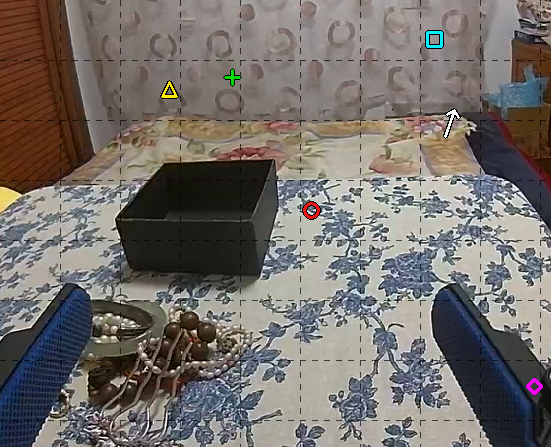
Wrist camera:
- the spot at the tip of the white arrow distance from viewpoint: 2.10 metres.
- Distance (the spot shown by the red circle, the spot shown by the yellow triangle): 2.03 metres.
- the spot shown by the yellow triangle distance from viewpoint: 2.23 metres.
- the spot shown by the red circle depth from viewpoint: 0.46 metres.
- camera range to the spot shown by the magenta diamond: 0.07 metres.
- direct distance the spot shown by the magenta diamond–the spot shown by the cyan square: 2.25 metres.
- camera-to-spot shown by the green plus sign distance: 2.17 metres.
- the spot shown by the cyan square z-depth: 1.93 metres.
